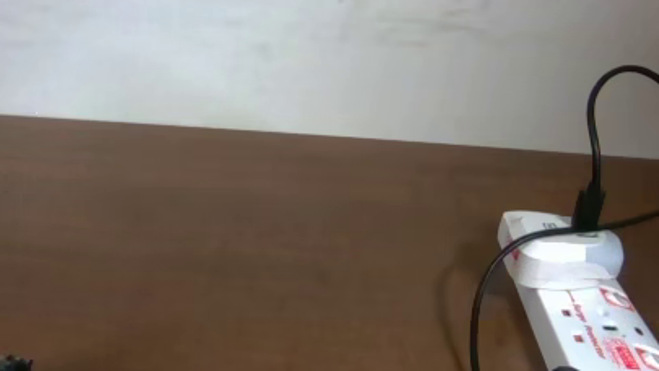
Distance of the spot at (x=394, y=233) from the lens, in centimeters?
45.5 cm.
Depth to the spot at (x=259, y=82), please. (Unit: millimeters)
Roughly 605 mm.
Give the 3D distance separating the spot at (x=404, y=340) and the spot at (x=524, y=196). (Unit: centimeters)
About 25.4 cm.
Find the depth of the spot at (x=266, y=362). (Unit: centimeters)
It's about 31.7 cm away.
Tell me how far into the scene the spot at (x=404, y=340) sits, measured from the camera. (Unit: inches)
13.5 in or so.
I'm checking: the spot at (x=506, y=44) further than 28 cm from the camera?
Yes
